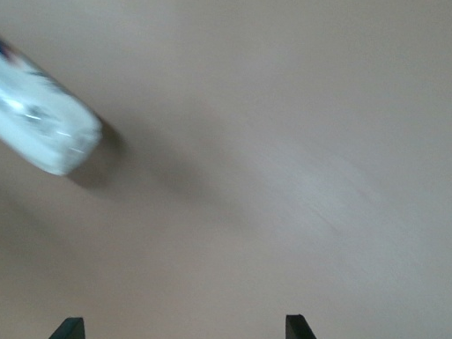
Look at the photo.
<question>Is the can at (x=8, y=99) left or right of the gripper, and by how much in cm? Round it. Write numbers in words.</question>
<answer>left: seventeen centimetres</answer>
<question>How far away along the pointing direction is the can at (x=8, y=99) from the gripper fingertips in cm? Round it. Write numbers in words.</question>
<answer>sixteen centimetres</answer>
